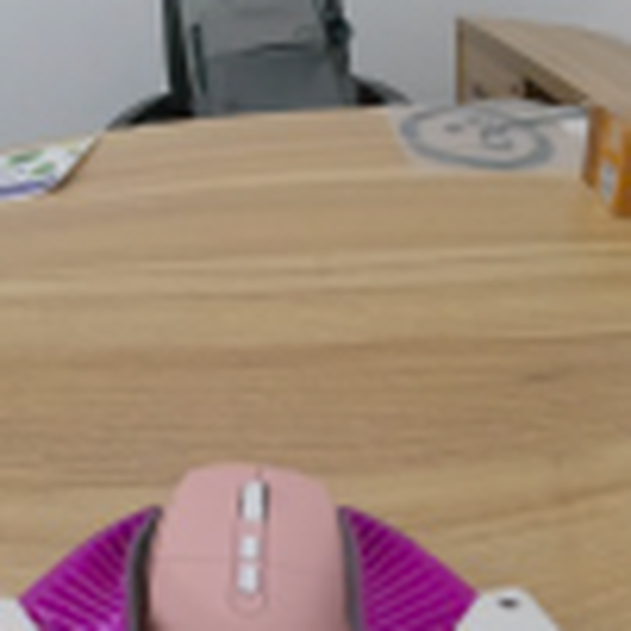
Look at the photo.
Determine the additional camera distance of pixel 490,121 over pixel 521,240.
18.0 centimetres

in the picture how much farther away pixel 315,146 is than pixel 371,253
14.9 centimetres

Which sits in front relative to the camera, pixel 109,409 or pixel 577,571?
Pixel 577,571

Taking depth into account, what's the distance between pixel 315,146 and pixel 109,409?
34.0 centimetres

